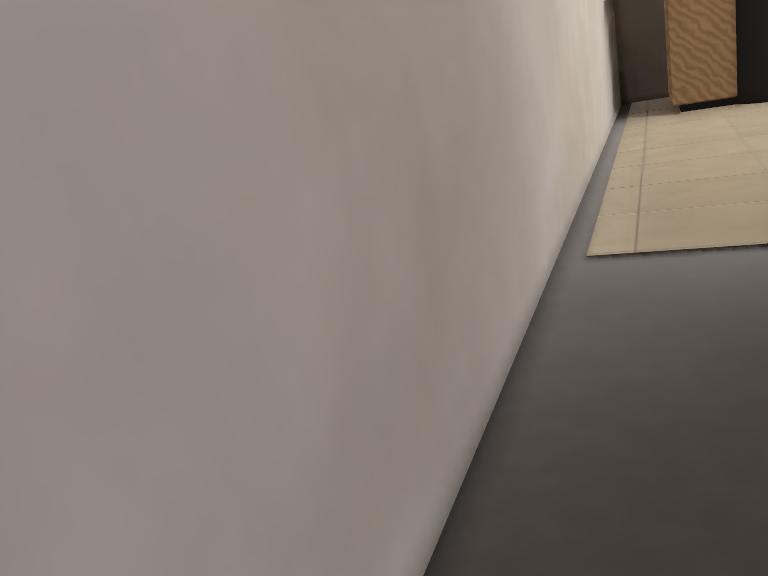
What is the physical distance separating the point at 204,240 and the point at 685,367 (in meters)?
0.688

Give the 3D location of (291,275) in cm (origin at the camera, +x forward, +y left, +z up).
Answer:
(38.7, 5.5, 0.7)

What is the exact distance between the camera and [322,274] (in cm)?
42.2

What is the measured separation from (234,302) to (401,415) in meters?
0.237

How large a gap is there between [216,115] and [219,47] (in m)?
0.037

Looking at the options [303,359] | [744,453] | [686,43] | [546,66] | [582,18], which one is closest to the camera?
[303,359]

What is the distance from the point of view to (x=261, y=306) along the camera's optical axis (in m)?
0.357

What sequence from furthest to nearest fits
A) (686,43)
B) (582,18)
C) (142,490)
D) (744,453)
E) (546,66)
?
1. (686,43)
2. (582,18)
3. (546,66)
4. (744,453)
5. (142,490)

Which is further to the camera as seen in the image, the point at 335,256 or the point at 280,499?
the point at 335,256

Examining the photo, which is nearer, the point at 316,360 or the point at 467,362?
the point at 316,360

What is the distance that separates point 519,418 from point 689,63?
2.774m

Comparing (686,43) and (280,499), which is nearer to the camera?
(280,499)

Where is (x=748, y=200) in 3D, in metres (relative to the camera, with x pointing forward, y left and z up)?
(1.442, -0.808, 0.194)

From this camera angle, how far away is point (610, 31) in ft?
10.921

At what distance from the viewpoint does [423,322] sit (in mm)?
590

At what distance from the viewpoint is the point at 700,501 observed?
58.1cm

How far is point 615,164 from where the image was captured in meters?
2.131

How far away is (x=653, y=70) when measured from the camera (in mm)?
3782

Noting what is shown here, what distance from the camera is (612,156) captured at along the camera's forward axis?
231.7 cm

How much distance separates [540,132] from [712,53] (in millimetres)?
2198

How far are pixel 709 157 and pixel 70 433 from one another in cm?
208.7

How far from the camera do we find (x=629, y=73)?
150.87 inches

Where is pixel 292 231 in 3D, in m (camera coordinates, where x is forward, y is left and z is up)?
(0.391, 0.055, 0.034)
